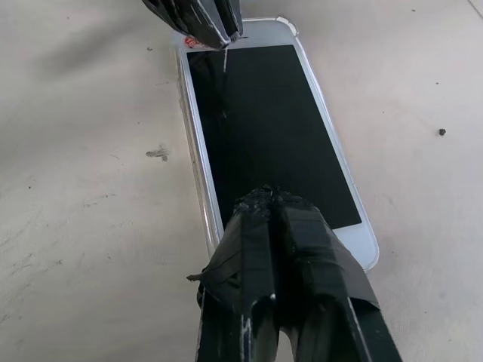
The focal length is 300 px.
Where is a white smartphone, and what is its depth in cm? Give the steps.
Location: (262, 90)
Edge pixels: (193, 165), (338, 138)
Size in pixels = sqrt((338 - 193)^2 + (165 - 138)^2) = 147 px
Actual size: about 6.1 cm
Distance = focal length * actual size / size in pixels = 300 * 6.1 / 147 = 12.4 cm
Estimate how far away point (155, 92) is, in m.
0.127
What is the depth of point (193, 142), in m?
0.117
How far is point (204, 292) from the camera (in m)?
0.063
